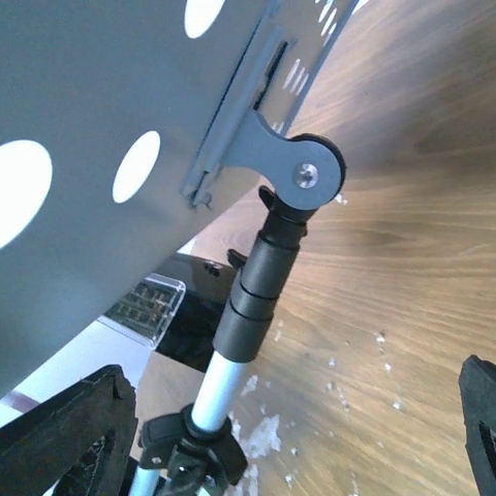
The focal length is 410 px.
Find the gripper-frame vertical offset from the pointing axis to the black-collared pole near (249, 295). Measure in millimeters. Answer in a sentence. The gripper's vertical error to the black-collared pole near (249, 295), expressed in its own frame, is 36 mm down.
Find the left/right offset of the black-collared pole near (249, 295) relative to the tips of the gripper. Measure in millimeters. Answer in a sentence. The lateral shift required before the jaws line up with the black-collared pole near (249, 295) is 24 mm left.
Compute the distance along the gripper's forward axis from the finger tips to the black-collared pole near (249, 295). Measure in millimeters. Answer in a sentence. For the fingertips to be even with the black-collared pole near (249, 295), the arm must advance 97 mm.
